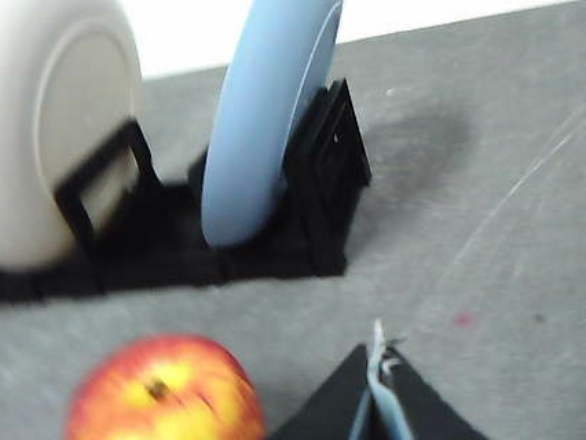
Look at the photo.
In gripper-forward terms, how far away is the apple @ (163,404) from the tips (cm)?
7.3
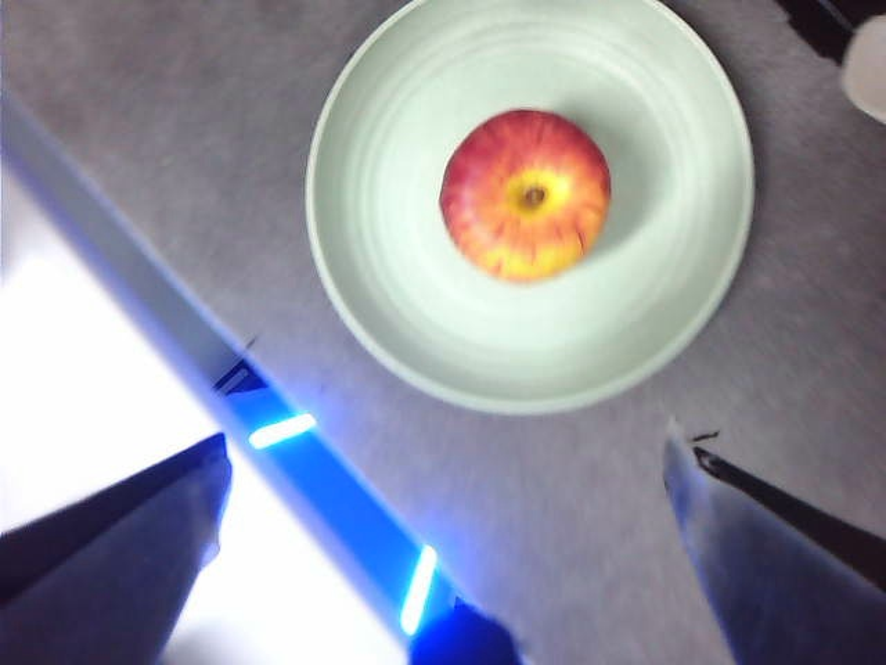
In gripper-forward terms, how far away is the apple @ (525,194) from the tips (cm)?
12.8
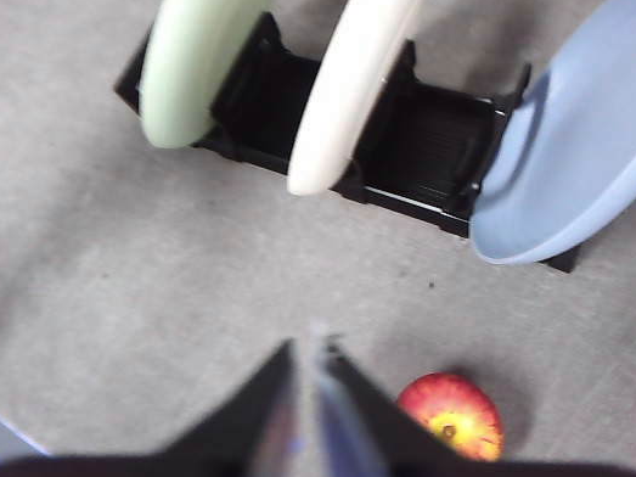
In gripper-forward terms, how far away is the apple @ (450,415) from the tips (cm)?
15.6
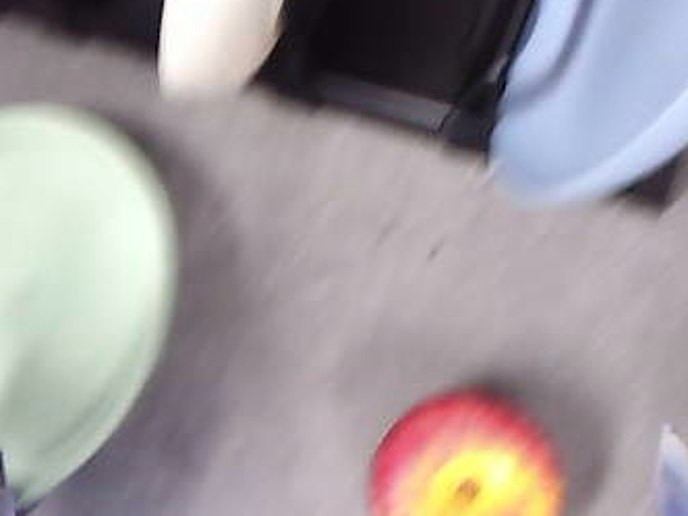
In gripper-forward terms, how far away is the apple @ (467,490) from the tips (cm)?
16.7
